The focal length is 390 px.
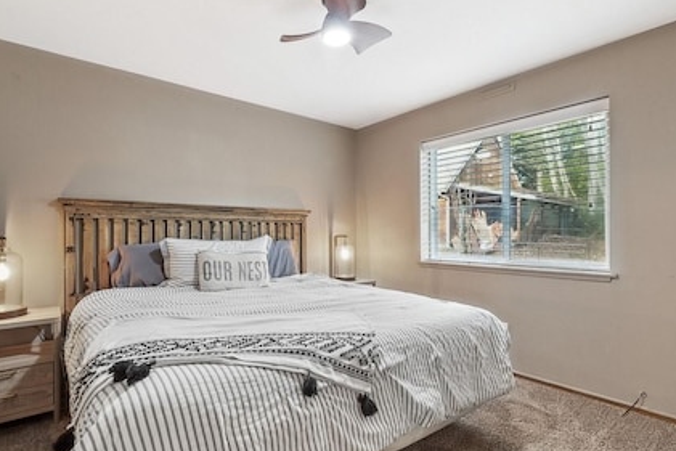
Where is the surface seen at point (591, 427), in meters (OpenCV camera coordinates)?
(1.48, 1.19, 2.25)

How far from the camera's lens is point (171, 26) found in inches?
93.8

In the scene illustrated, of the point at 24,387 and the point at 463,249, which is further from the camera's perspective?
the point at 463,249

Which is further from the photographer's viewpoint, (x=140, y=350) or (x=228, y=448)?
(x=140, y=350)

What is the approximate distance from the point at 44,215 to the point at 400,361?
2.57m

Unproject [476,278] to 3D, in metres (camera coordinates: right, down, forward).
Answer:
(1.19, 0.47, 3.39)

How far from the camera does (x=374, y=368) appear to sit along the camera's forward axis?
150cm

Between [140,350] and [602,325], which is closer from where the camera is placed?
[140,350]

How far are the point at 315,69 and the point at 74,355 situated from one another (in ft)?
7.92

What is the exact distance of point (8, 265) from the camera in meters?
2.43

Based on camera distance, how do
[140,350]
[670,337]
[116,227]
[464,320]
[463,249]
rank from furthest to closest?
[463,249] → [116,227] → [670,337] → [464,320] → [140,350]

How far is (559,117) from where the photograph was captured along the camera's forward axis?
9.62 ft

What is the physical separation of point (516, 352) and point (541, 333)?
0.28m

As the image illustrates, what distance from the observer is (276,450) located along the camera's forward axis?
1176mm

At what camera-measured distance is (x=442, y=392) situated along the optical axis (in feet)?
5.71

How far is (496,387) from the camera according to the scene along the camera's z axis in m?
2.00

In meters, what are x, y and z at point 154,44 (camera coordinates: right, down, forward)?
(-1.20, -1.17, 2.58)

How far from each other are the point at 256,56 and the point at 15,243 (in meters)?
2.04

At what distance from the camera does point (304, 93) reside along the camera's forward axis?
3.48 m

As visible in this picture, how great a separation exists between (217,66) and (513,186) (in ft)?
8.25

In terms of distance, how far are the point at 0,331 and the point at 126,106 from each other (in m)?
1.77

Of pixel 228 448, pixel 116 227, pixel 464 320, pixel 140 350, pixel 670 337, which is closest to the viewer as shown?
pixel 228 448

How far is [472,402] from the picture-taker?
1855 mm
